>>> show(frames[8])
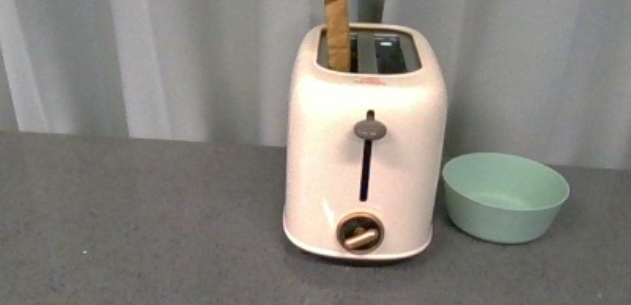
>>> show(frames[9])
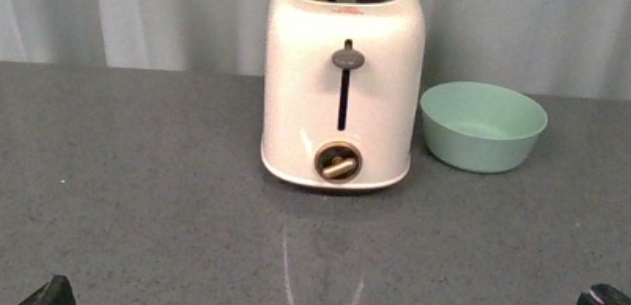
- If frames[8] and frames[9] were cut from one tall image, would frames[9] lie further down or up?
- down
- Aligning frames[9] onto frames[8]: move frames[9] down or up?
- down
